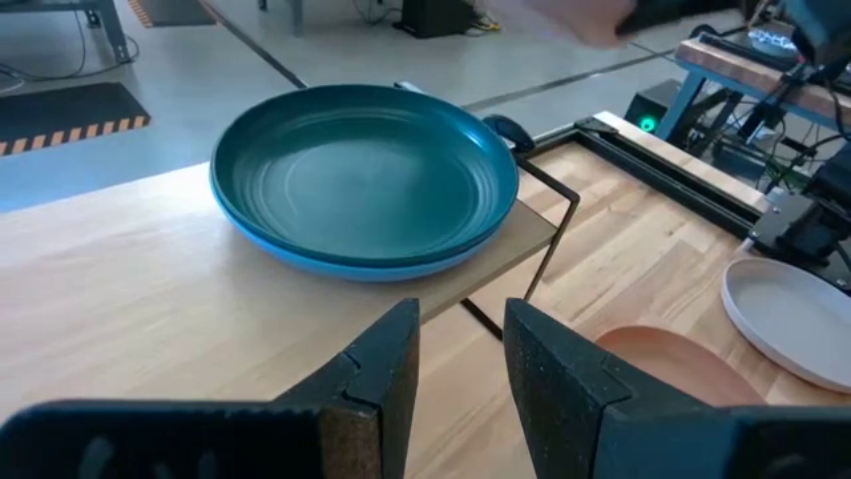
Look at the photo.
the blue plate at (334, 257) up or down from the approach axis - down
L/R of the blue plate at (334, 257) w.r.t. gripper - left
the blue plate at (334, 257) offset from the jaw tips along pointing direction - 11 centimetres
